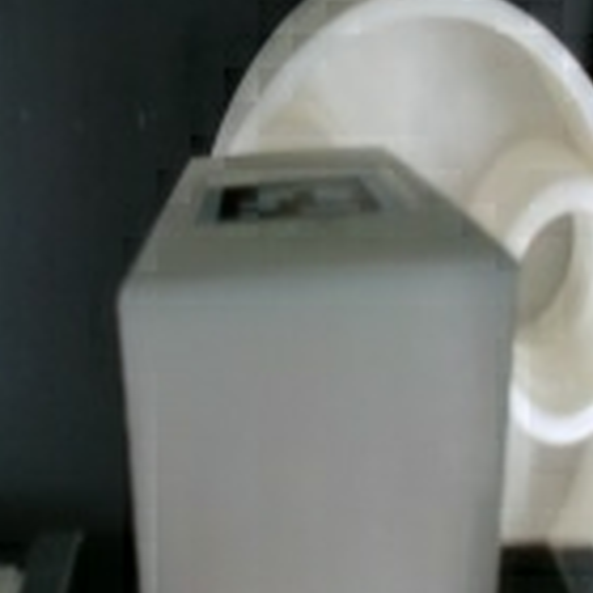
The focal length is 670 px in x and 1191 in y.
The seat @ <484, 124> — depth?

Approx. 153mm

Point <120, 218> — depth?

Approx. 162mm

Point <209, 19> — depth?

Approx. 153mm

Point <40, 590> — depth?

Approx. 79mm

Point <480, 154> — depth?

Approx. 154mm

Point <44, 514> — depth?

Approx. 177mm

